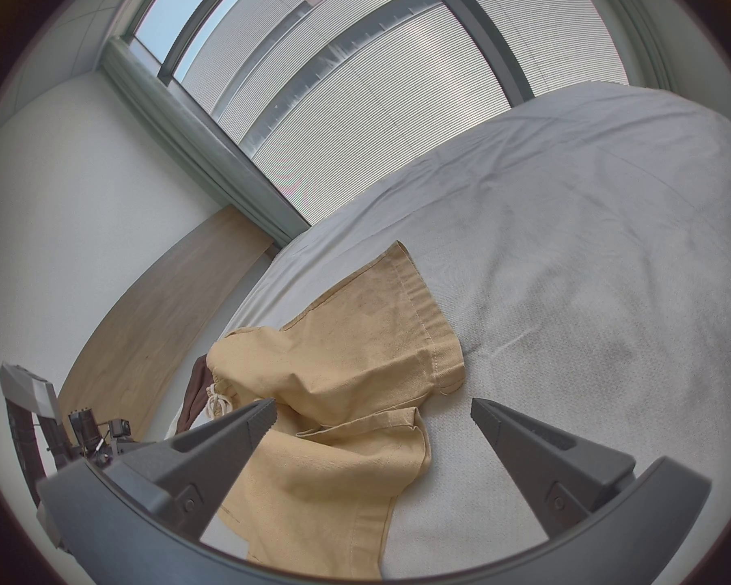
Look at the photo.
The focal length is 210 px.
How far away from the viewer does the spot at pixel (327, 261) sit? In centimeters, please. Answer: 51.8 centimeters
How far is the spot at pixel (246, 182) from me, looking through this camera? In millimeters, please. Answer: 1045 millimeters
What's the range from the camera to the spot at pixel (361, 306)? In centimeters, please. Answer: 27.8 centimeters
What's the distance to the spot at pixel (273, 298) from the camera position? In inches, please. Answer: 23.6 inches
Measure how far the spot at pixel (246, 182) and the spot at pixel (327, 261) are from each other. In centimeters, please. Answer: 97.0 centimeters
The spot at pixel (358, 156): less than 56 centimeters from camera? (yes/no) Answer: no
